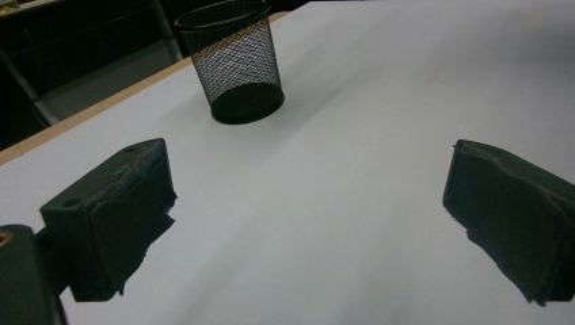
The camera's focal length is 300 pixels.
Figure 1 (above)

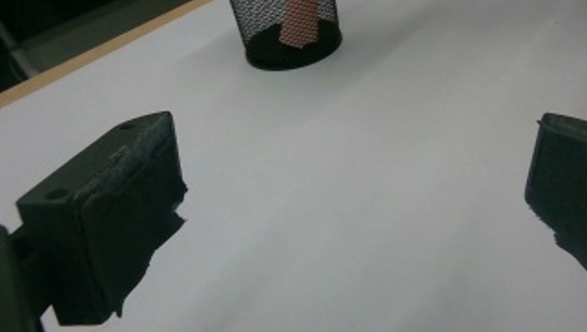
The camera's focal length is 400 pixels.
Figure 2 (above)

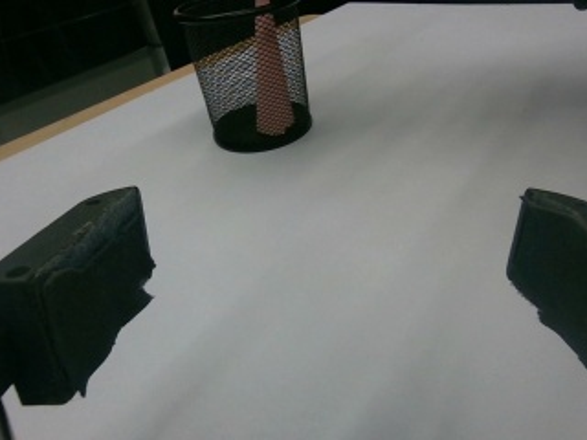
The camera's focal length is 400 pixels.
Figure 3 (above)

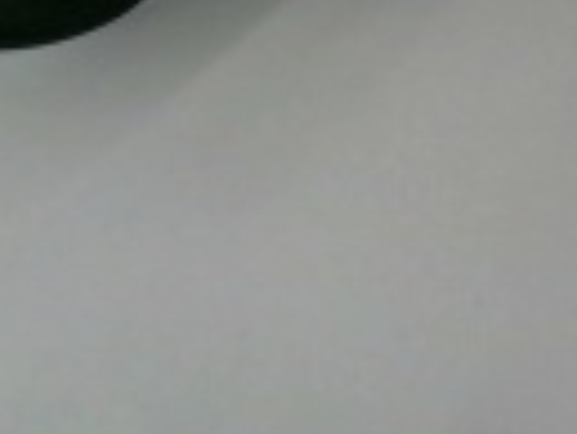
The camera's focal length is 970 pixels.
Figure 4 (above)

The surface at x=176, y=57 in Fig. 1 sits 1.82 m from the camera.
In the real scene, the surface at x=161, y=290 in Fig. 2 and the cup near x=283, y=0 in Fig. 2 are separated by 0.20 m, point to point.
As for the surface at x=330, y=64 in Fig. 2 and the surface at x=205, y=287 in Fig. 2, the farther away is the surface at x=330, y=64 in Fig. 2.
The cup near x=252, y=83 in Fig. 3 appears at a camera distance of 0.28 m.
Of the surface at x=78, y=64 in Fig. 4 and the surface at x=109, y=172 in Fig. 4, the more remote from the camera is the surface at x=78, y=64 in Fig. 4.
